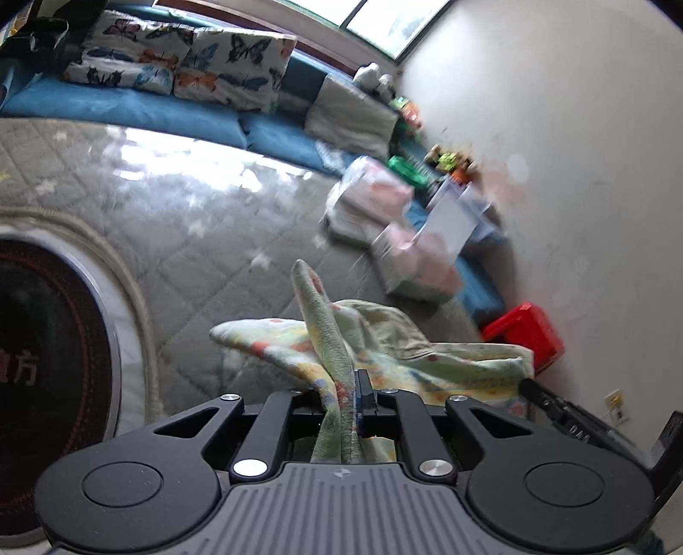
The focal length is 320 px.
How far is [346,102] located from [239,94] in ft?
2.181

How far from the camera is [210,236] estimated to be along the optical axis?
0.293 meters

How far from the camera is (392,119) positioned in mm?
1855

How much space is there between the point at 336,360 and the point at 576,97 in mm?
2140

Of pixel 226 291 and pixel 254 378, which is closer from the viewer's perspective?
pixel 254 378

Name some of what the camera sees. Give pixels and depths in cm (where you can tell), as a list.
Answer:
- grey quilted mat (171, 214): 27.8 cm
- pale green printed garment (384, 342)
- round black plate (47, 342)

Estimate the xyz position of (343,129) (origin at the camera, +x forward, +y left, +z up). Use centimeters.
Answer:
(171.3, 0.1, 102.6)

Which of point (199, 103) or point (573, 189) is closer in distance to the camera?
point (199, 103)

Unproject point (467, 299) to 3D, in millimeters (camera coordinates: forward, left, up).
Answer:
(1333, -546, 7)

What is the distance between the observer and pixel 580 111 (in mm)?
1204

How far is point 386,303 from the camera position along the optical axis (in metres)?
0.397

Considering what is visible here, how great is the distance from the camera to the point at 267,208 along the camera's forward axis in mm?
377

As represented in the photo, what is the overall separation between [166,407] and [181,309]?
82 millimetres

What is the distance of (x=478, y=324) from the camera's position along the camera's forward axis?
138.2cm

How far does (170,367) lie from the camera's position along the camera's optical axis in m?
0.195

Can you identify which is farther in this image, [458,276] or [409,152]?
[409,152]

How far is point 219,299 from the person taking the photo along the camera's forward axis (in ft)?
0.837

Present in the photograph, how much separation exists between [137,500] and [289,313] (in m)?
0.251
